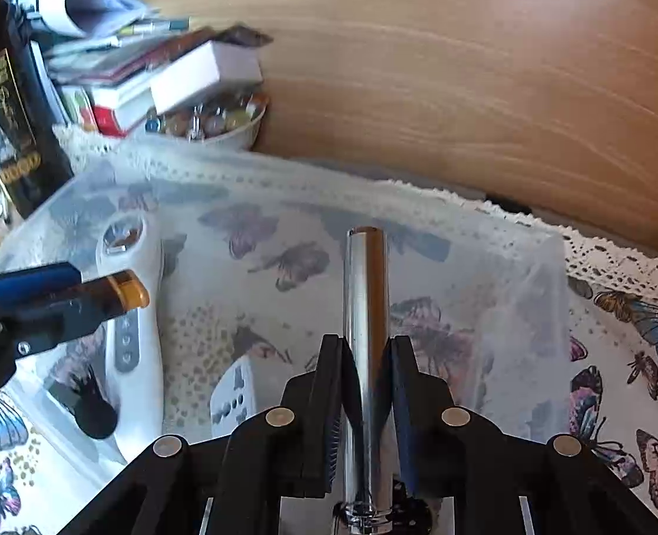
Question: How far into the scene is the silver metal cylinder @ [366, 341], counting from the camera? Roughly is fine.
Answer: Looks like 0.11 m.

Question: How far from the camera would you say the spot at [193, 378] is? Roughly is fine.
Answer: That's 0.17 m.

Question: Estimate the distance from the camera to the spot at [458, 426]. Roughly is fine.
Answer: Its depth is about 0.07 m.

